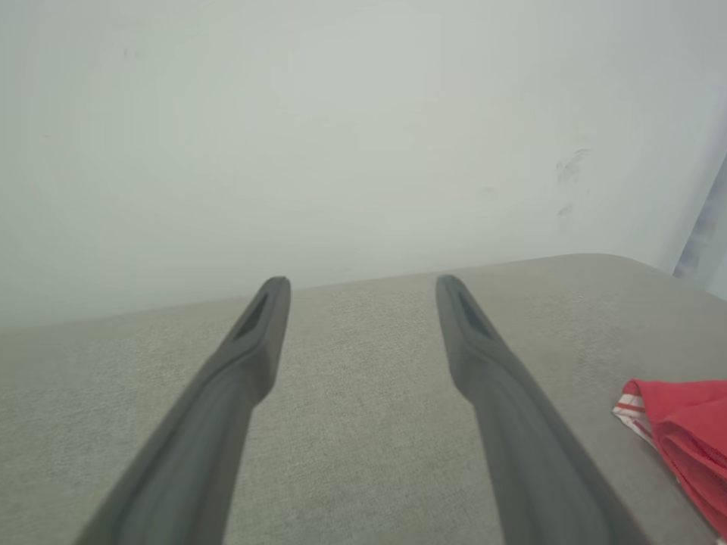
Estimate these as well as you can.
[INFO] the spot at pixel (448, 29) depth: 21 inches
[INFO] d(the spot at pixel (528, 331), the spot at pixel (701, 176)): 34 inches
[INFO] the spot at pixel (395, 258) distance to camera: 26 inches
